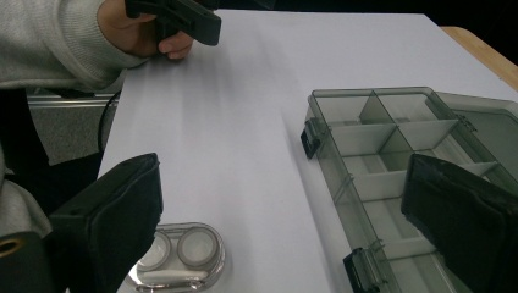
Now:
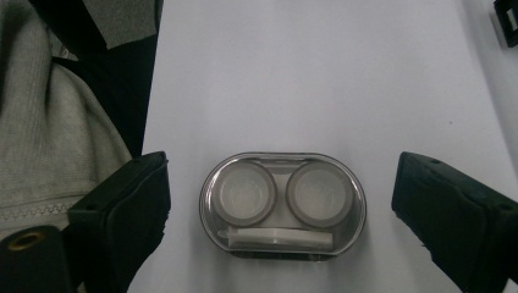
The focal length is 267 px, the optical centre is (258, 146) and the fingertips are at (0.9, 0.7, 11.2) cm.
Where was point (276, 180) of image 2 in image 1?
[171, 241]
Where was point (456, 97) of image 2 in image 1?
[284, 186]
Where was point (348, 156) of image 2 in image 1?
[216, 223]
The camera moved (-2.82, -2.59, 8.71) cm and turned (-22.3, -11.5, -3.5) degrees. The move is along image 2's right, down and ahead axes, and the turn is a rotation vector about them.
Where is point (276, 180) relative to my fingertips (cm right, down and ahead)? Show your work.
Match in image 1: (171, 241)
Lens distortion: small
Without the rotation = (171, 241) rotated by (22.3, 11.5, 3.5) degrees = (229, 128)
Parallax in y = 128 − 180 = -52 px
Pixels from centre = 128 − 146 = -18 px
Depth = (focal length × move down − pixels from centre × move ahead) / parallax = (267 × (-2.59) − (-18) × 8.71) / (-52) = (-691.53 − (-156.78)) / (-52) = -534.75 / (-52) = 10.3 cm
Right of the camera = (x − centre x) × depth / focal length = (276 − 258) × 10.3 / 267 = 0.7 cm
Down from the camera = (y − centre y) × depth / focal length = (180 − 146) × 10.3 / 267 = 1.3 cm
Offset = (right, down, depth) − fingertips = (0.7, 1.3, 10.3) − (0.9, 0.7, 11.2) = (-0.2, 0.6, -0.9) cm
Between the fingers? yes
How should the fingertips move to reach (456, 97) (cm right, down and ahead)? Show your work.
Match in image 1: (284, 186)
Lens distortion: small
Without the rotation = (284, 186) rotated by (22.3, 11.5, 3.5) degrees = (342, 83)
Parallax in x = 342 − 456 = -114 px
Pixels from centre = 342 − 258 = 84 px
Depth = (focal length × move right − pixels from centre × move ahead) / parallax = (267 × (-2.82) − 84 × 8.71) / (-114) = (-752.94 − 731.64) / (-114) = -1484.58 / (-114) = 13.0 cm
Right of the camera ≈ 9.8 cm
Down from the camera ≈ -2.4 cm
Offset = (right, down, depth) − fingertips = (9.8, -2.4, 13.0) − (0.9, 0.7, 11.2) = (8.9, -3.1, 1.8) cm
Between the fingers? no
